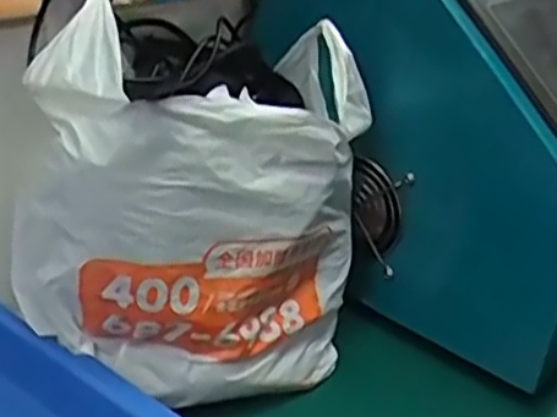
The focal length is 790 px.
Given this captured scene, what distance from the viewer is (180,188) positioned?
442 mm

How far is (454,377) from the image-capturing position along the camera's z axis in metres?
0.588

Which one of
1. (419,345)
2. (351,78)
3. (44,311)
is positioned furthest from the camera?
(419,345)

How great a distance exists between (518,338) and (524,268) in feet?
0.180

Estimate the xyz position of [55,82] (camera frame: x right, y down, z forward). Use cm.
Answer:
(-11.8, -6.7, 42.8)

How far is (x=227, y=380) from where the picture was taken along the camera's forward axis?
50.7 cm

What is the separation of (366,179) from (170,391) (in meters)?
0.211

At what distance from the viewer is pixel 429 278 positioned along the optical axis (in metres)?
0.590

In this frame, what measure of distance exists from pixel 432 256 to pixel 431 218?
30 mm

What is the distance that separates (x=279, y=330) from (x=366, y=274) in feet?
0.398

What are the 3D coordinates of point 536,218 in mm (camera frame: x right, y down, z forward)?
(170, 6, 517)

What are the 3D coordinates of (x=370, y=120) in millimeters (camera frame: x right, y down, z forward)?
(64, -61, 549)

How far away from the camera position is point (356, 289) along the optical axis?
626 mm

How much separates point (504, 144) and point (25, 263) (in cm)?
30.9

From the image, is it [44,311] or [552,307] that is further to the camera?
[552,307]

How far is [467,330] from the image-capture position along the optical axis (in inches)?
22.90

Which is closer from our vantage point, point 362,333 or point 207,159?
point 207,159

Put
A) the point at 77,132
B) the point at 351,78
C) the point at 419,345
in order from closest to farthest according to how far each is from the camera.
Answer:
the point at 77,132 → the point at 351,78 → the point at 419,345

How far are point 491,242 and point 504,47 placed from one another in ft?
0.438

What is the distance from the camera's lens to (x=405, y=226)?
0.587m

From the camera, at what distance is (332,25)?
53.5 cm

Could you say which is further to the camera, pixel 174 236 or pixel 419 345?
pixel 419 345

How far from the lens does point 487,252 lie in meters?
0.553
